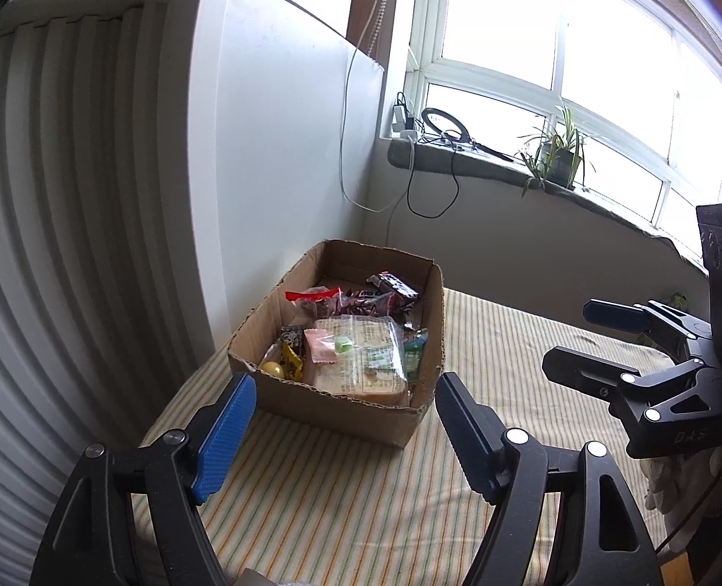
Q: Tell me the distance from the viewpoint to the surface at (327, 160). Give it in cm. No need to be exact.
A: 48cm.
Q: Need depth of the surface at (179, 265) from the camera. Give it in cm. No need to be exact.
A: 24cm.
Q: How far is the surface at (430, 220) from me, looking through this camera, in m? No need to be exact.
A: 0.80m.
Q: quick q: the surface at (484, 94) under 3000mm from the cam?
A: Yes.
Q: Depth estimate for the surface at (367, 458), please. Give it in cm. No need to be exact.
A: 22cm.
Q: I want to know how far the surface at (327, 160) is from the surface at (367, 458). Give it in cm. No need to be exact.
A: 46cm.
